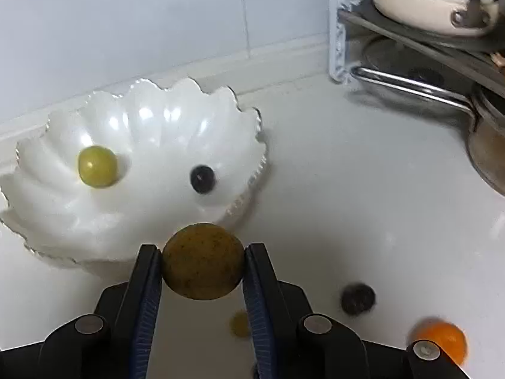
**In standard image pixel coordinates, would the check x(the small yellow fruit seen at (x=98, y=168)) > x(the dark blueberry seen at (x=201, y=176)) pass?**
no

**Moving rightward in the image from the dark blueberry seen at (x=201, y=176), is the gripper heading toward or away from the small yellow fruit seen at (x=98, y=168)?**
away from

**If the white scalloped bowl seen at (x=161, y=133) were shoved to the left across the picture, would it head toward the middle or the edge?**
the edge

